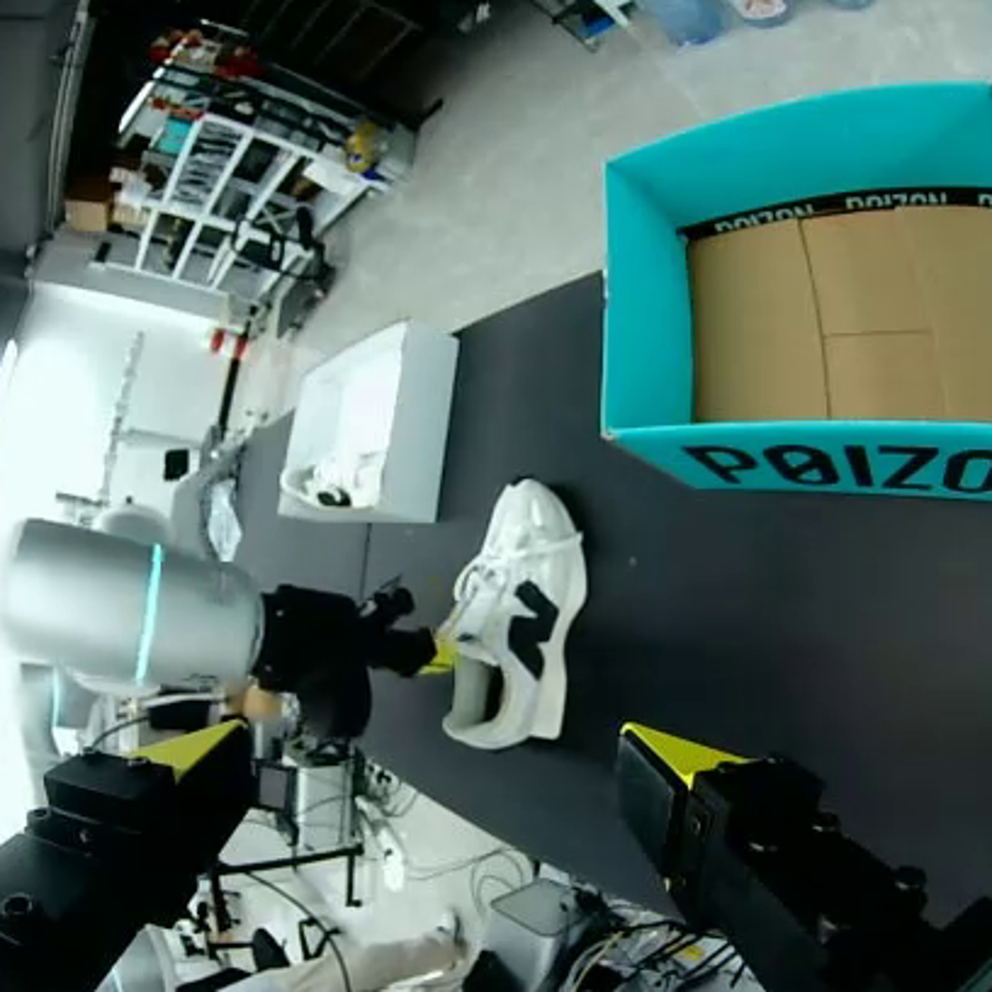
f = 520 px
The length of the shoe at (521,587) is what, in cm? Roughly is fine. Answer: 28
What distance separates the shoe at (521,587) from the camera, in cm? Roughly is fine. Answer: 51
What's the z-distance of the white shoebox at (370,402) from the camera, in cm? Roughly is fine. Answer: 91
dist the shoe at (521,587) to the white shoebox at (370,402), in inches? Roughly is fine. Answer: 22
